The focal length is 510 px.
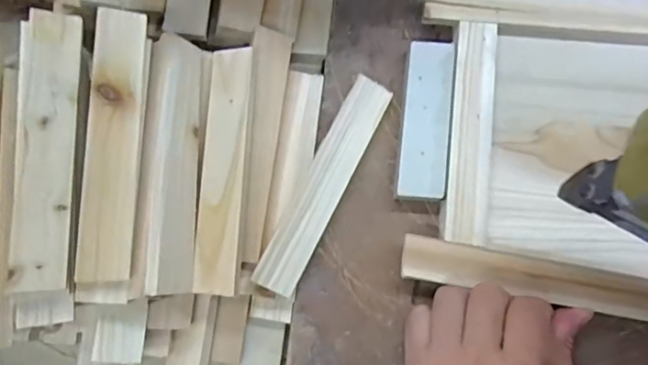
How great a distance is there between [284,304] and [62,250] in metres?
0.137

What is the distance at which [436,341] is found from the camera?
30.1cm

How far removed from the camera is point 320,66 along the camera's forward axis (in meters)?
0.380

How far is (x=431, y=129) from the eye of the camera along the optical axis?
0.348m

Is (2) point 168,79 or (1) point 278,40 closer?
(2) point 168,79

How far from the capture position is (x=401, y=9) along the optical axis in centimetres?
37.7

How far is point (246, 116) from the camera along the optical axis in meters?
0.329

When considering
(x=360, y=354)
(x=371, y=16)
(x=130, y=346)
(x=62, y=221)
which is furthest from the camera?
(x=371, y=16)

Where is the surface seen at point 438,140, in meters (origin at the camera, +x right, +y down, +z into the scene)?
(0.077, -0.028, 0.347)

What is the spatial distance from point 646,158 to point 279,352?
0.241 meters

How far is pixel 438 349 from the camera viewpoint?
0.298 metres

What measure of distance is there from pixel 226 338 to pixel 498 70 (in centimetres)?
25.9

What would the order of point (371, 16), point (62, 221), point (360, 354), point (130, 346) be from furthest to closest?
point (371, 16) → point (360, 354) → point (130, 346) → point (62, 221)

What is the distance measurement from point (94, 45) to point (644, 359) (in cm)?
39.8

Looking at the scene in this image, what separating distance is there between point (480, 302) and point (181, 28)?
0.256 meters

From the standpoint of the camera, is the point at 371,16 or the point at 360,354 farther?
the point at 371,16

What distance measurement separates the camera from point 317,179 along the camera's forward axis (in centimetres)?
34.0

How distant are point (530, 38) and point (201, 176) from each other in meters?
0.247

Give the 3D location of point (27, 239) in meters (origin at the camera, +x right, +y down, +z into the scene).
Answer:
(-0.153, 0.030, 0.264)

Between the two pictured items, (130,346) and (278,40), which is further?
(278,40)

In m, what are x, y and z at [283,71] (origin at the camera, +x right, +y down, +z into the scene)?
(-0.028, -0.076, 0.351)

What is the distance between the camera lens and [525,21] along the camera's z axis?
36.3 centimetres

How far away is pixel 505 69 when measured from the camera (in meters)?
0.359
